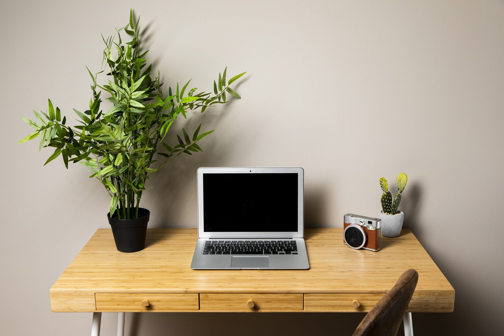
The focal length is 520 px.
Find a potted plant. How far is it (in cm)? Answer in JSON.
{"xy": [128, 131], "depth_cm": 147.3}
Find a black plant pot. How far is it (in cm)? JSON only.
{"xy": [130, 231], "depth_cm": 154.7}
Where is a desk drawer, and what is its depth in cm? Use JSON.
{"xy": [146, 302], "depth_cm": 137.3}
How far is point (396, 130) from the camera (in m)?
1.720
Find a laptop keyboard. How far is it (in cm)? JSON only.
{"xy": [250, 247], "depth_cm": 157.4}
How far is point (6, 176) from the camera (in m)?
1.767
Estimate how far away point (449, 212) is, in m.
1.760
